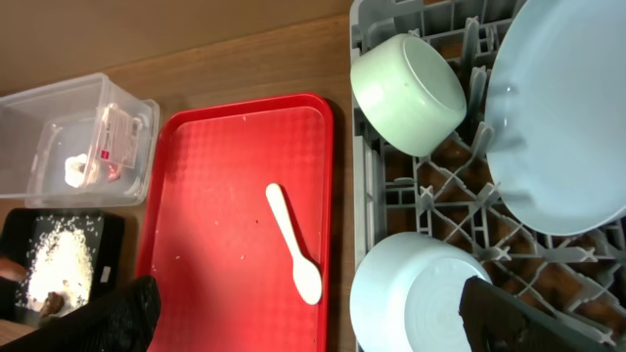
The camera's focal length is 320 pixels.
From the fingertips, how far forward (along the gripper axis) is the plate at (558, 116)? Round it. 17 cm
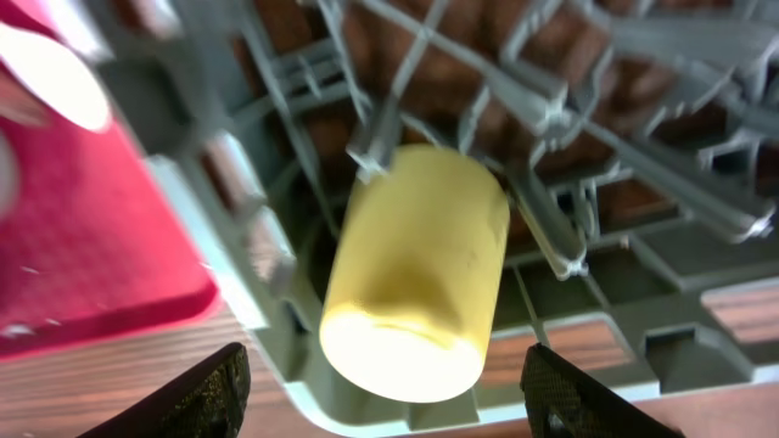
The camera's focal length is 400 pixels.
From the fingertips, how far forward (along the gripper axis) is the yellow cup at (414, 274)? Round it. 4 cm
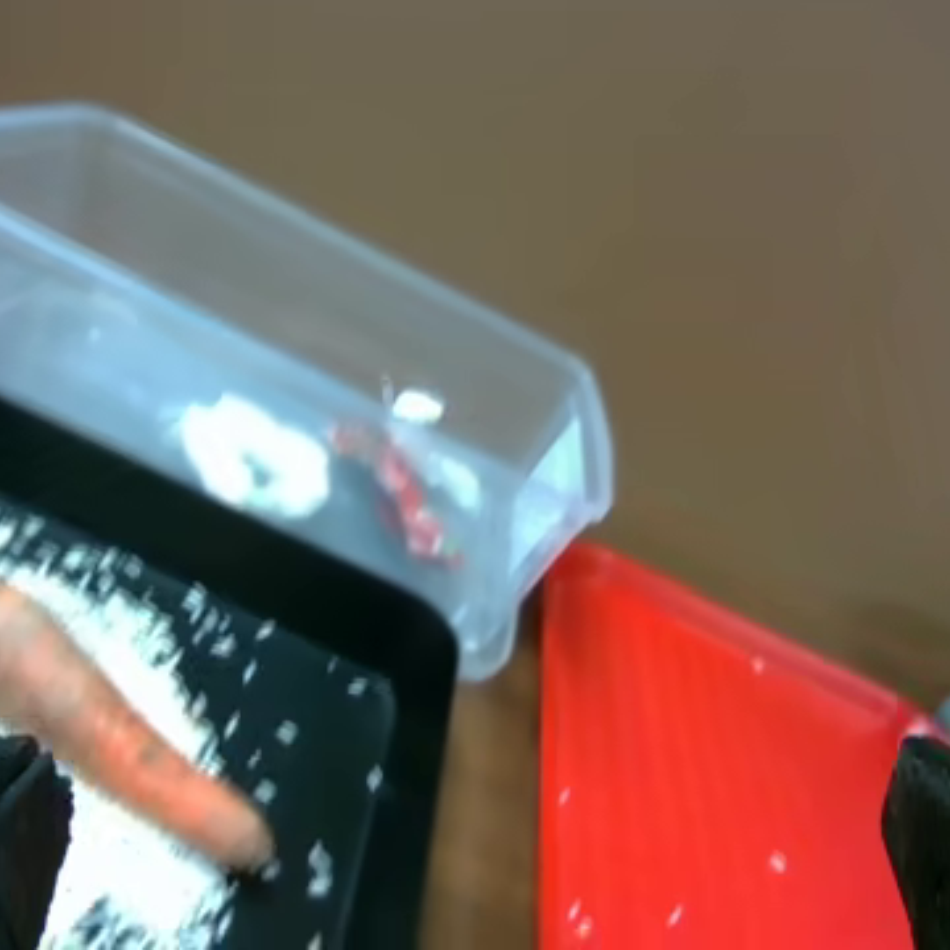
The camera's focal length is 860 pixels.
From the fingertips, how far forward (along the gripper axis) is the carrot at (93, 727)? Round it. 12 cm
